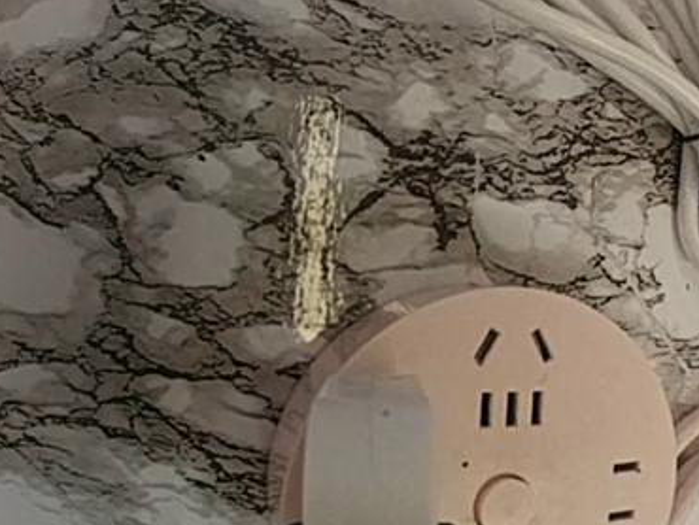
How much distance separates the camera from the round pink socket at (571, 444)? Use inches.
5.4
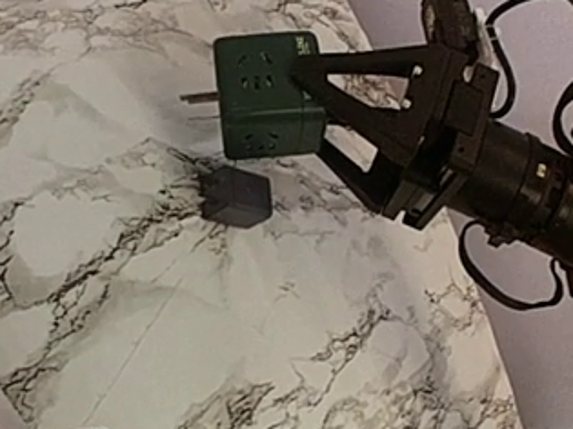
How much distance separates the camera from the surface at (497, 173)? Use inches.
12.2
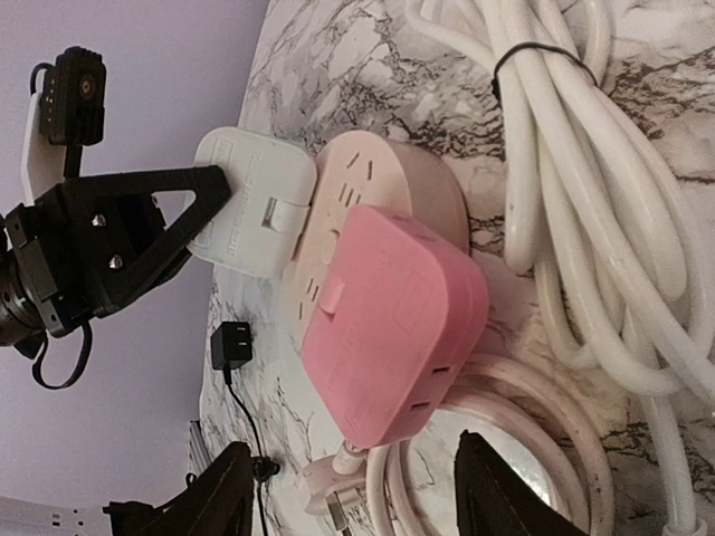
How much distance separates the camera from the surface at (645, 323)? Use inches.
2.5
